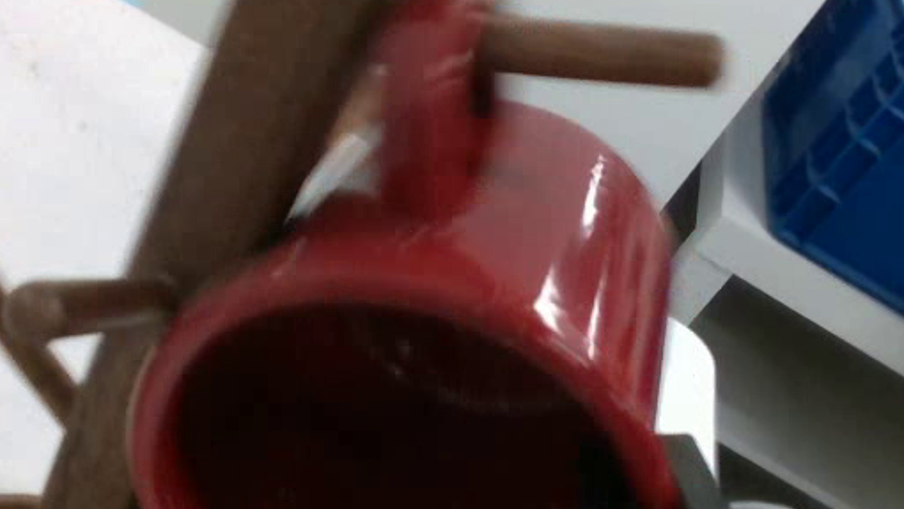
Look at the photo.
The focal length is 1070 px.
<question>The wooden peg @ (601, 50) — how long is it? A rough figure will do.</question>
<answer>The estimated length of the wooden peg @ (601, 50) is 37 mm.</answer>
